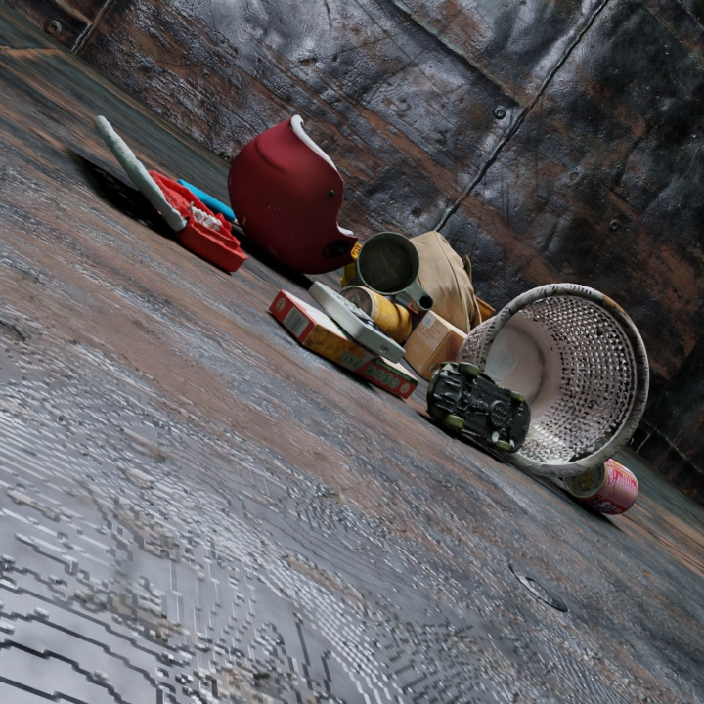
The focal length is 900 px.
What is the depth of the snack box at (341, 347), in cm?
89.8
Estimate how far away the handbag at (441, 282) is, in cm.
137.9
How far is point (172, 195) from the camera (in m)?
0.915
